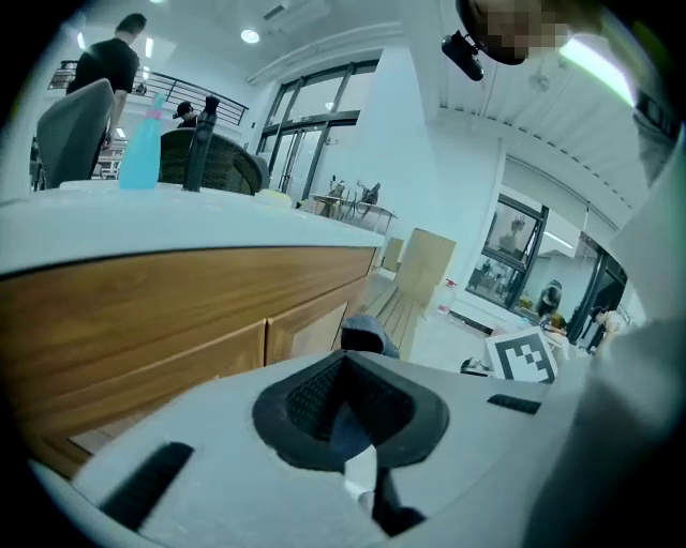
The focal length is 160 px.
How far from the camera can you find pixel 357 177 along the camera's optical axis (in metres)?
2.462

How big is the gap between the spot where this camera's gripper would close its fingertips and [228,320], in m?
0.101

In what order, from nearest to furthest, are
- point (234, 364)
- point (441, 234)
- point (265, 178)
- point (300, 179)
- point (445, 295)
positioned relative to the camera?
point (234, 364)
point (265, 178)
point (445, 295)
point (441, 234)
point (300, 179)

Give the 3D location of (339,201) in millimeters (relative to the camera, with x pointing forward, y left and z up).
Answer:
(1879, 43, 856)

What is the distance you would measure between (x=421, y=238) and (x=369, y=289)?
46.89 inches

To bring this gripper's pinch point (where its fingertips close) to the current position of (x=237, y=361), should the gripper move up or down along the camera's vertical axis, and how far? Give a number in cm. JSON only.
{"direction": "down", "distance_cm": 3.6}

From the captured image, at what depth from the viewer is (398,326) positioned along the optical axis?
1.333 meters

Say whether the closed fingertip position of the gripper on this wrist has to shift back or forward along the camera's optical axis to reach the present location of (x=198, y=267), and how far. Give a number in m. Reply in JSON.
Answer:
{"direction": "back", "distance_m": 0.030}

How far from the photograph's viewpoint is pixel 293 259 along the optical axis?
15.5 cm

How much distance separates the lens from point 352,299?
372mm

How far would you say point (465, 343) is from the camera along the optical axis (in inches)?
59.44

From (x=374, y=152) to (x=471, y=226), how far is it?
185.9cm

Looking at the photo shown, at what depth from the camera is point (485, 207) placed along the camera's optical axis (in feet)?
5.550

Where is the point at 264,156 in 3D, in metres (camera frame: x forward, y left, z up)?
(3.902, 2.307, 3.396)

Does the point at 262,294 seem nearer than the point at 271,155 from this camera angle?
Yes

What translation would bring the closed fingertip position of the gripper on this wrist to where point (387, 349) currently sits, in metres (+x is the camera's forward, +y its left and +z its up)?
(0.064, -0.044, -0.037)

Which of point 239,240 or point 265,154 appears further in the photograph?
point 265,154

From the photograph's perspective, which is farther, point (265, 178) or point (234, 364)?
point (265, 178)

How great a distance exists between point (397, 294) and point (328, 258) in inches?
80.92

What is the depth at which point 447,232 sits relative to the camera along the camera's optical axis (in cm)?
199.0

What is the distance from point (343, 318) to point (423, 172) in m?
2.528

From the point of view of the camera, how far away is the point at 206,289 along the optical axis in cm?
8.9

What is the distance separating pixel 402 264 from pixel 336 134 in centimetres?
312.3

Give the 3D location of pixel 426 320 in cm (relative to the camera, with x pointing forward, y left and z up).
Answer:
(175.4, -98.6, -57.9)

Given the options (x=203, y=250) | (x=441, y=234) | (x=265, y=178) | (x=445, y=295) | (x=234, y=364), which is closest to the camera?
(x=203, y=250)

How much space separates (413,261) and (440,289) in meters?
0.643

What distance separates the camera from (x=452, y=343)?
1.439 meters
